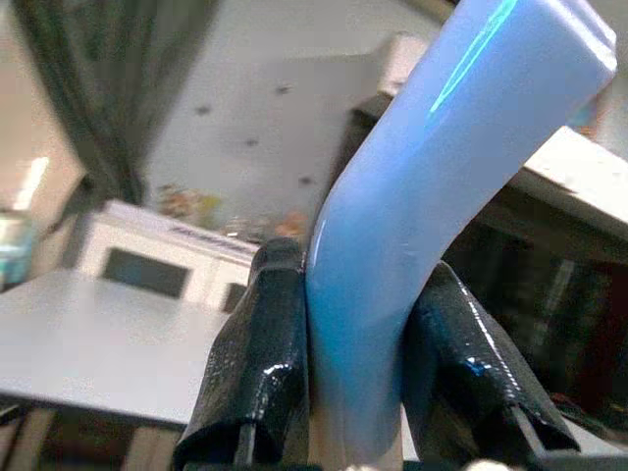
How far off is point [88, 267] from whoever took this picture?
~0.956 m
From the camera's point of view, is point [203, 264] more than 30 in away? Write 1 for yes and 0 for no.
1
